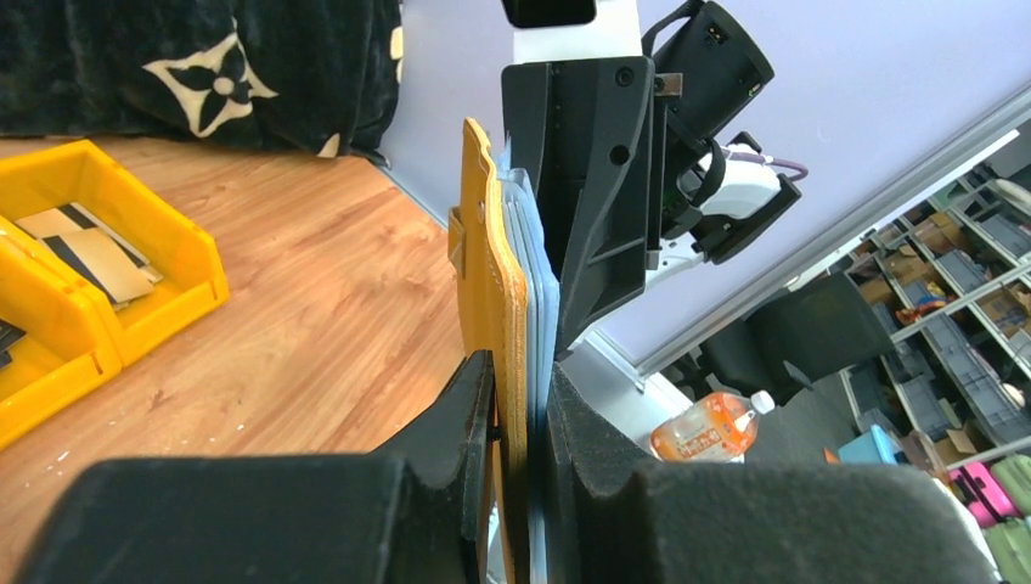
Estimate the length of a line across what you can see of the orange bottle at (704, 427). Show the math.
True span: about 15.0 cm
Edges: (659, 427), (756, 427)
Apparent span = 756 - 659 = 97 px
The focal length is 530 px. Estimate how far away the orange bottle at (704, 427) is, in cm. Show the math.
Distance = focal length * true span / apparent span = 530 * 15.0 / 97 = 82.0 cm
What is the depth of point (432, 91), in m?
0.866
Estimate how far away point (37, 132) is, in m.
0.506
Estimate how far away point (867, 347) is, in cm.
228.4
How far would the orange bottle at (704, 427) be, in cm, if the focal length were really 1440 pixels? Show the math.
Distance = focal length * true span / apparent span = 1440 * 15.0 / 97 = 222.7 cm
